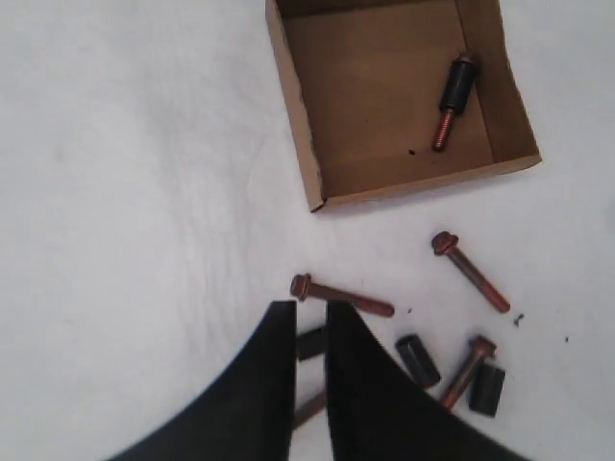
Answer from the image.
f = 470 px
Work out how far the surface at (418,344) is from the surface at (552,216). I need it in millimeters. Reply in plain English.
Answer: A straight line from the surface at (418,344) to the surface at (552,216) would be 145 mm long.
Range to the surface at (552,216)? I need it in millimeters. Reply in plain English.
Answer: As far as I can tell, the surface at (552,216) is 358 mm from the camera.
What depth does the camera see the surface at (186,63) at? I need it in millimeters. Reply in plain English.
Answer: Measured from the camera, the surface at (186,63) is 329 mm away.
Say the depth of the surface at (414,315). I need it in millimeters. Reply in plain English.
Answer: From the viewpoint of this photo, the surface at (414,315) is 330 mm away.
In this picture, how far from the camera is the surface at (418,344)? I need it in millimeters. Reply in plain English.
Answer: The distance from the camera to the surface at (418,344) comes out to 311 mm.
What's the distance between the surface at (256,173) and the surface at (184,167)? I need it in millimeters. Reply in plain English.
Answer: The actual distance between the surface at (256,173) and the surface at (184,167) is close to 47 mm.
